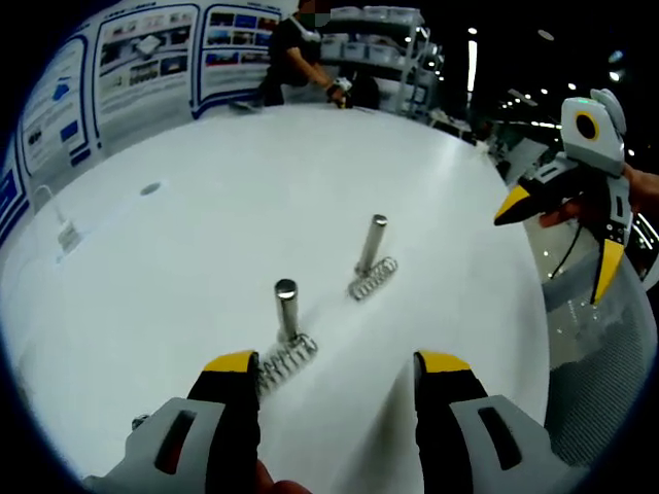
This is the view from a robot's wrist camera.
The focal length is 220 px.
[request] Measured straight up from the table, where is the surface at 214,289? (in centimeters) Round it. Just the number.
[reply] 0
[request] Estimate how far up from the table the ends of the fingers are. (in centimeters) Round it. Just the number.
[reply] 2
